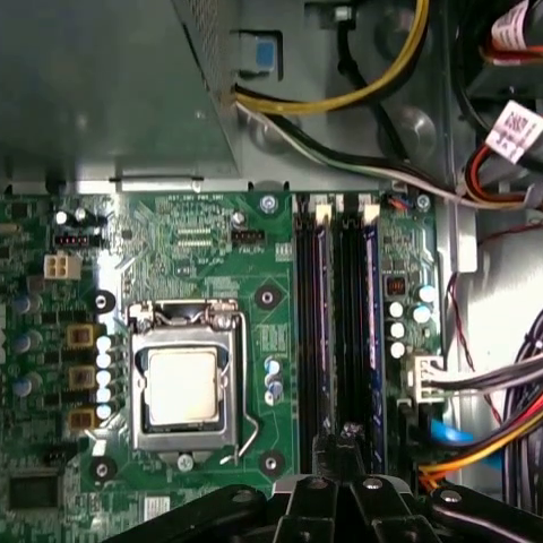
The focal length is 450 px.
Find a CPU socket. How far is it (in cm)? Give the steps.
Location: (188, 342)
Edges: (187, 300), (190, 450)
Size in the image = √((190 − 187)² + (450 − 300)²) = 150 px
Physical size ≈ 6.7 cm
Depth = focal length × physical size ÷ size in the image = 450 × 6.7 ÷ 150 = 20.1 cm
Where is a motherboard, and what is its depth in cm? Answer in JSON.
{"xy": [155, 347], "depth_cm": 19.8}
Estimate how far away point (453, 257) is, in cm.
22.0
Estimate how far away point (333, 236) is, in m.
0.205
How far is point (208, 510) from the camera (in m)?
0.095
